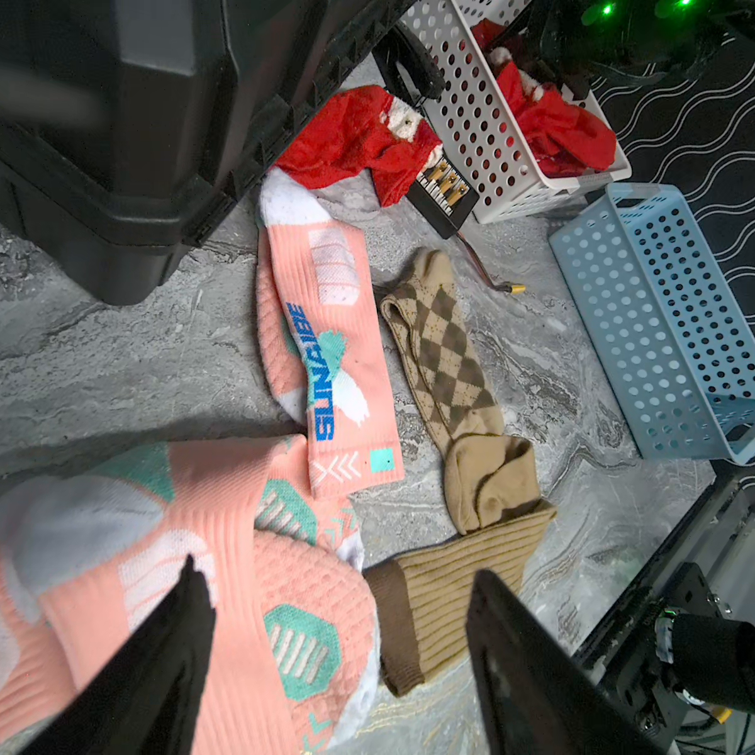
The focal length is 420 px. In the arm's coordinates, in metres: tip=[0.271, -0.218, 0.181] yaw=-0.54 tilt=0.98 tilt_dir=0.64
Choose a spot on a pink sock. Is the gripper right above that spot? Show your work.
Pink sock: at (296, 627)
Going straight down, the gripper lands at: (191, 569)
Error right in the picture ≈ 0.054 m
Error up in the picture ≈ -0.027 m
Picture right, in the arm's axes = (cos(yaw), sin(yaw)) = (cos(-0.54), sin(-0.54)) = (0.858, -0.514)
Picture up, in the arm's axes = (-sin(yaw), cos(yaw)) = (0.514, 0.858)
Move = error right · picture right + error up · picture up = 0.054 · (0.858, -0.514) + (-0.027) · (0.514, 0.858) = (0.032, -0.051) m
Goal = tip + move = (0.271, -0.218) + (0.032, -0.051) = (0.303, -0.269) m
Length of the move = √(0.032² + (-0.051)²) = 0.060 m
Lined up (within 0.02 m)? 0.060 ≥ 0.02, so no
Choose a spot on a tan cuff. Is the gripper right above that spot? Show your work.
Tan cuff: at (441, 602)
Going straight down, the gripper lands at: (191, 569)
Error right in the picture ≈ 0.167 m
Error up in the picture ≈ -0.022 m
Picture right, in the arm's axes = (cos(yaw), sin(yaw)) = (cos(-0.54), sin(-0.54)) = (0.858, -0.514)
Picture up, in the arm's axes = (-sin(yaw), cos(yaw)) = (0.514, 0.858)
Move = error right · picture right + error up · picture up = 0.167 · (0.858, -0.514) + (-0.022) · (0.514, 0.858) = (0.132, -0.105) m
Goal = tip + move = (0.271, -0.218) + (0.132, -0.105) = (0.403, -0.323) m
Length of the move = √(0.132² + (-0.105)²) = 0.169 m
Lined up (within 0.02 m)? 0.169 ≥ 0.02, so no
